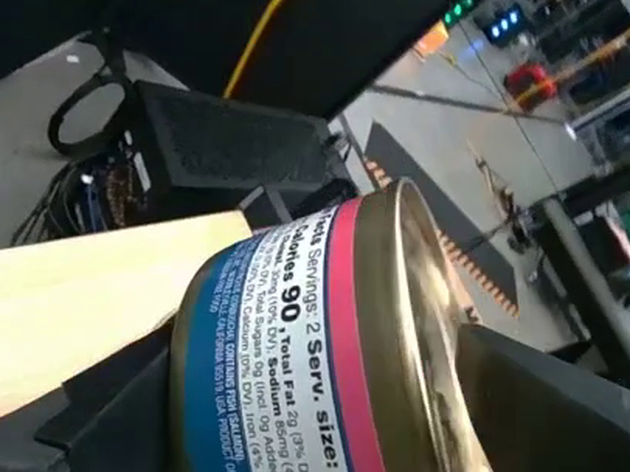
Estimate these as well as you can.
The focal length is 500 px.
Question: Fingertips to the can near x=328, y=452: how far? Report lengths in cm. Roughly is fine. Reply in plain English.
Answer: From the end effector fingertips to the can near x=328, y=452 it is 3cm.

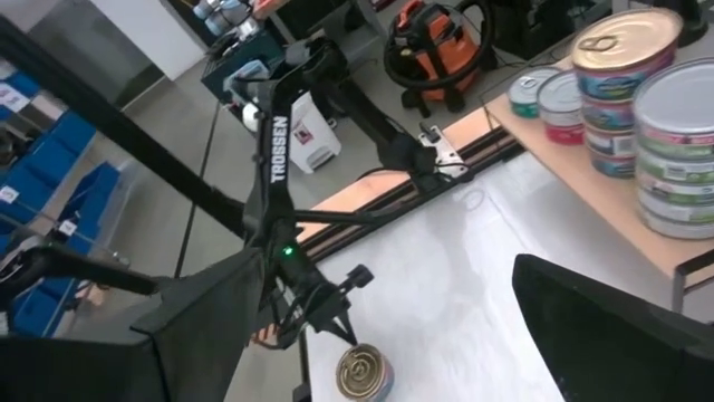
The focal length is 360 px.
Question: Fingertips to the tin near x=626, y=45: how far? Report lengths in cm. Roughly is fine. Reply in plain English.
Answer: From the end effector fingertips to the tin near x=626, y=45 it is 38cm.

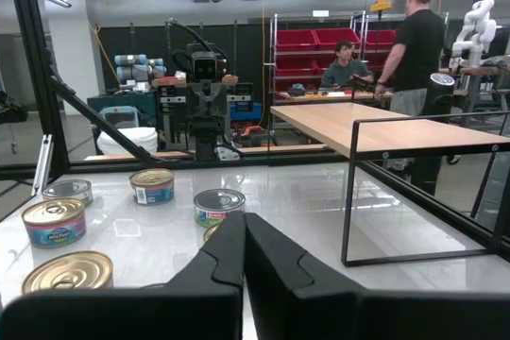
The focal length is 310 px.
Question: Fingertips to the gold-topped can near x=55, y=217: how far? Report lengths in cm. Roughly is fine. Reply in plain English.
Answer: From the end effector fingertips to the gold-topped can near x=55, y=217 it is 41cm.

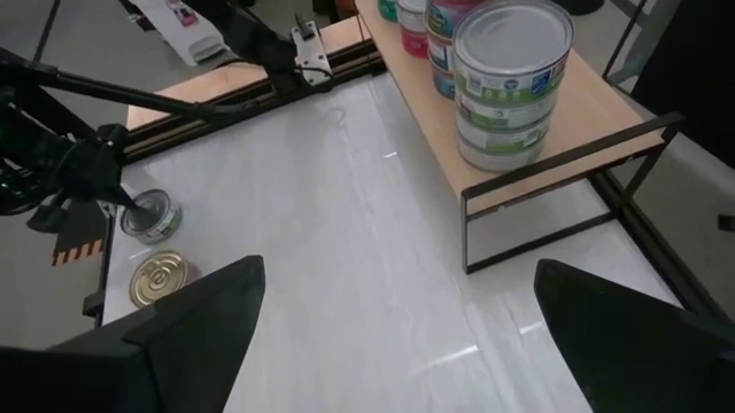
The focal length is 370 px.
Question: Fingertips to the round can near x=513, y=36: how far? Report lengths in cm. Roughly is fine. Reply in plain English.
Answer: From the end effector fingertips to the round can near x=513, y=36 it is 24cm.

